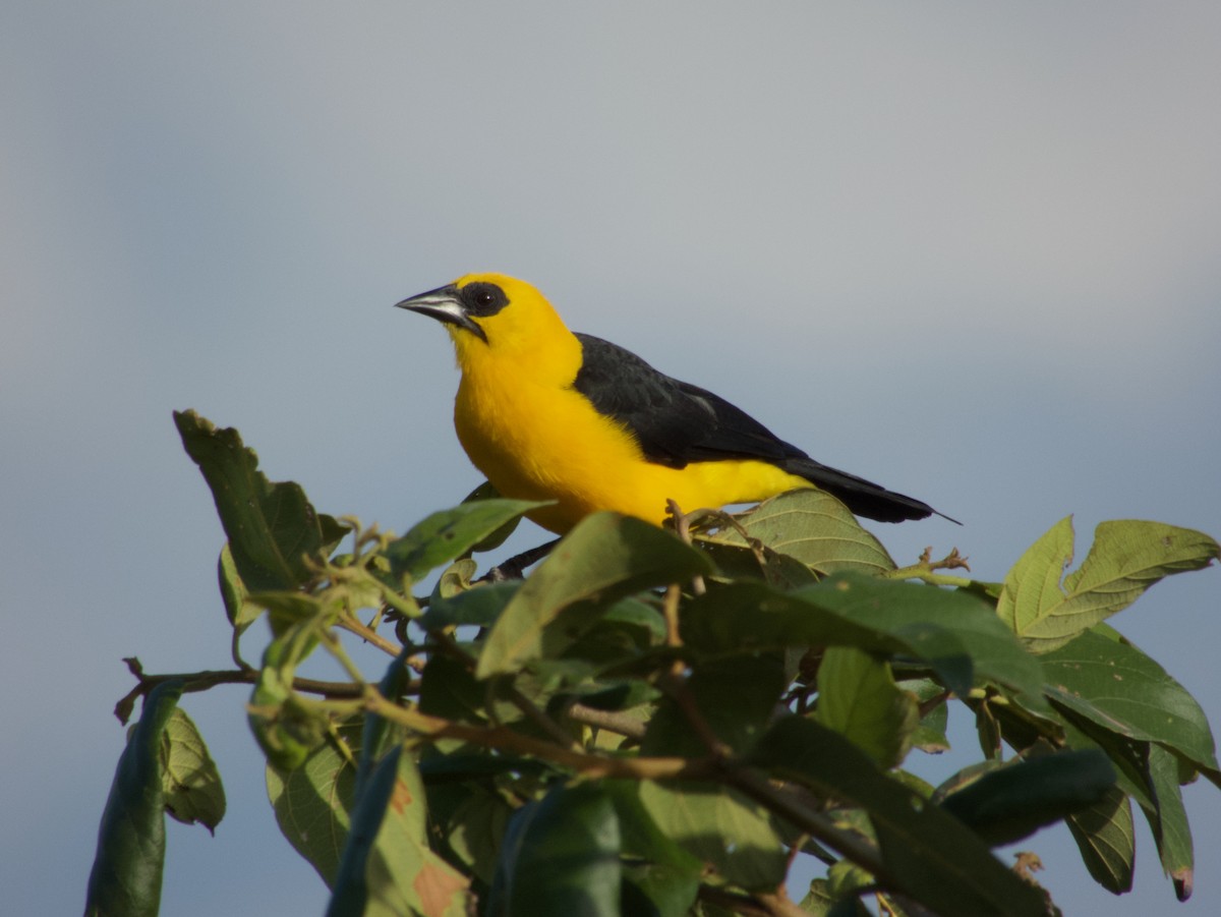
**How much is the distance from the dark green leaf seen at 813,627 to the thin twig seen at 538,745? Tell me briefly.**
Best guess: 9.6 cm.

**Estimate the true distance between the surface at 660,560 and the surface at 852,767. Tell me briefly.**
Roughly 9.1 cm.

**Does the thin twig seen at 538,745 sit beyond the 30 cm mark from the camera?**
Yes

**Looking at this photo, is the surface at 852,767 or the surface at 187,779 farther from where the picture was taken? Answer in a sentence.**
The surface at 187,779 lies farther out.

**If I'm looking through this camera, how far away is the dark green leaf seen at 813,627? Tell me briefly.**
Depth: 60.2 cm.

**How far off is the surface at 583,603 from whoever took this picture? Tell me briefly.**
61.3 cm.

**What's the depth to the surface at 660,560? Tell me briefly.**
Approximately 60.9 cm.

**What is the direct line distance between the surface at 187,779 and the surface at 583,603? Answer in a sentence.**
It's about 22.4 cm.

